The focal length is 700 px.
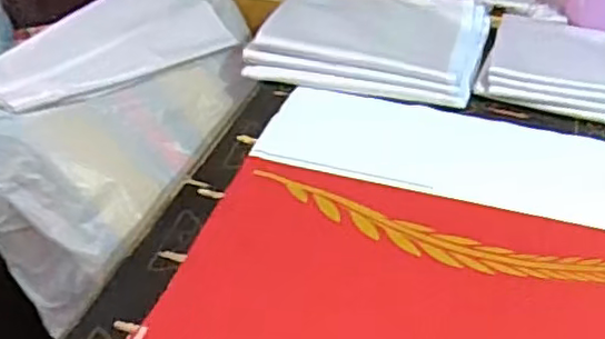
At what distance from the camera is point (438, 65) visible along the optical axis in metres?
0.95

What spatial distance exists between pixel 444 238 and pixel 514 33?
32.8cm

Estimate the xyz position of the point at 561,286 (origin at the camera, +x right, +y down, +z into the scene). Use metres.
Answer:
(0.257, 0.116, 0.690)

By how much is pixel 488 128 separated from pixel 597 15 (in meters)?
0.25

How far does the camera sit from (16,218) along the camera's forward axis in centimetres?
90.6

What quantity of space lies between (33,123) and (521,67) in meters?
0.61

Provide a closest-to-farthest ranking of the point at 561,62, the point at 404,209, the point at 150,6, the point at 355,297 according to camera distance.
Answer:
the point at 355,297
the point at 404,209
the point at 561,62
the point at 150,6

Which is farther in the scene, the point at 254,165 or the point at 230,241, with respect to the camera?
the point at 254,165

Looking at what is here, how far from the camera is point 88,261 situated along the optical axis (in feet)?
2.87

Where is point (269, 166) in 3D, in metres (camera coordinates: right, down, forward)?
(-0.039, -0.004, 0.845)

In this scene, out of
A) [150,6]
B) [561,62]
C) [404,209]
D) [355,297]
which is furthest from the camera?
[150,6]

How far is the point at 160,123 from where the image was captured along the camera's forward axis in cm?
94.4

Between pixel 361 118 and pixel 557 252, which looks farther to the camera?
pixel 361 118

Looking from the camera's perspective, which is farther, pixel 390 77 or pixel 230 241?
pixel 390 77

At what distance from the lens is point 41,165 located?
0.84m

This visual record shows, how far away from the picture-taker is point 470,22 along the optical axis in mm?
1006

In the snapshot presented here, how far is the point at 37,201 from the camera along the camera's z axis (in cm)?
85.8

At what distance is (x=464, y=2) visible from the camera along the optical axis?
102.3cm

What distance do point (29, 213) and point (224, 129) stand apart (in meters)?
0.26

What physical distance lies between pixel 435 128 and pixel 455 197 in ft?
0.32

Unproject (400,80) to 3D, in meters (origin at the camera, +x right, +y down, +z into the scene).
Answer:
(0.134, -0.121, 0.942)

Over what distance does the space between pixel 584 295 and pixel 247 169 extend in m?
0.40

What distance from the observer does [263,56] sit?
967 mm
